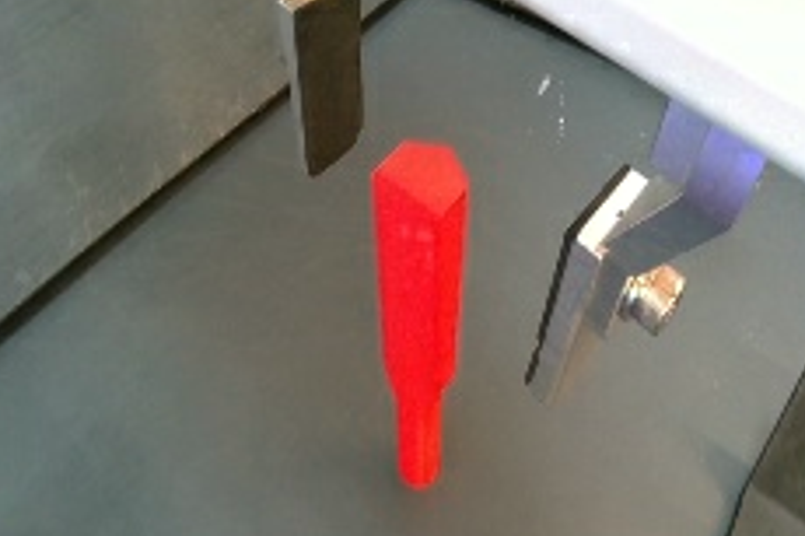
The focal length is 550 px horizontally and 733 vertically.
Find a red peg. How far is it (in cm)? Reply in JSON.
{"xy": [421, 197], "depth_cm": 12.3}
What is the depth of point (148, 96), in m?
0.27
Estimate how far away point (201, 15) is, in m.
0.29
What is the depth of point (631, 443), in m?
0.21
